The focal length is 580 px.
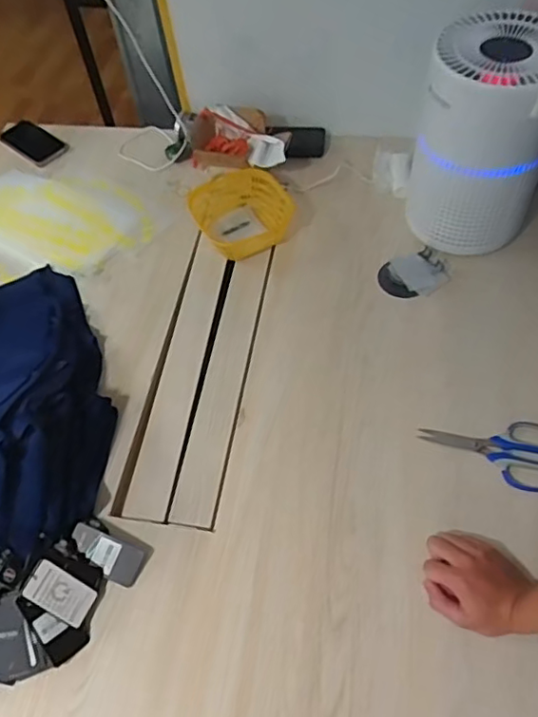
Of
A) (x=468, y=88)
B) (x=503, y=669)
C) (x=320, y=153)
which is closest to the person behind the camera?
(x=503, y=669)

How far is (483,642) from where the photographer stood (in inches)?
26.54

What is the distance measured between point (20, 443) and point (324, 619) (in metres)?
0.425

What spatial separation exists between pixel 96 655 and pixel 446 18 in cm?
118.1

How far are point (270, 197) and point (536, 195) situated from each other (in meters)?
0.469

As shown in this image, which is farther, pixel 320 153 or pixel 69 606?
pixel 320 153

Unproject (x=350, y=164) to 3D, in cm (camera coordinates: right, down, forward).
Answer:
(15.2, -36.2, 110.7)

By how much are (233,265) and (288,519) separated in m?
0.468

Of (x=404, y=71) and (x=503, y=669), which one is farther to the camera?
(x=404, y=71)

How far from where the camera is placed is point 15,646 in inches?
26.83

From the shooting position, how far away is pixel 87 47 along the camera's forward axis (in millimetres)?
2071

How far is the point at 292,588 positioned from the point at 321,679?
105 millimetres

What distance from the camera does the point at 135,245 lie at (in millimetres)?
1063

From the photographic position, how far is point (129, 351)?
37.40 inches

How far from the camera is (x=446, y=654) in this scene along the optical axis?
67.4 cm

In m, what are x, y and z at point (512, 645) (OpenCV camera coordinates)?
(0.278, 0.328, 0.667)

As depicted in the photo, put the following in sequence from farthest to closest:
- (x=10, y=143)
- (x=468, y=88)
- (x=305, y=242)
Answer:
(x=10, y=143) > (x=305, y=242) > (x=468, y=88)

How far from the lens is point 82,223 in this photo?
3.544 ft

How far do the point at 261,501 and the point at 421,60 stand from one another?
0.997 meters

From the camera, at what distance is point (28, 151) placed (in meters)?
1.242

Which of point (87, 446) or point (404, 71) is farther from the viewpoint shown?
point (404, 71)

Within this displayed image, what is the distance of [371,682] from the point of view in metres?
0.665

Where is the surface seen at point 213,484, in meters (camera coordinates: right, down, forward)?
(-0.079, 0.180, 0.827)
